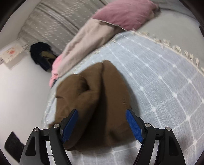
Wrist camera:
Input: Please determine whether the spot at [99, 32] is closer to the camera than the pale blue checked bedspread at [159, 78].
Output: No
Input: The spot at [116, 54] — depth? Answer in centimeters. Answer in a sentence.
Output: Relative to the camera, the spot at [116, 54] sits at a depth of 41 centimeters.
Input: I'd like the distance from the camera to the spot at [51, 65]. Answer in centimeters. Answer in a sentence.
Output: The range from the camera to the spot at [51, 65] is 173 centimeters.
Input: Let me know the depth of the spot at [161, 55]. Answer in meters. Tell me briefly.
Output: The spot at [161, 55] is at a depth of 0.23 meters.
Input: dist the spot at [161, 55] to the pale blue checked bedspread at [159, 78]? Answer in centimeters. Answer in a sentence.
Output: A straight line from the spot at [161, 55] to the pale blue checked bedspread at [159, 78] would be 12 centimeters long.
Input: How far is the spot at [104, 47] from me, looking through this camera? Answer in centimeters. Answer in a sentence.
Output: The spot at [104, 47] has a depth from the camera of 57 centimeters.
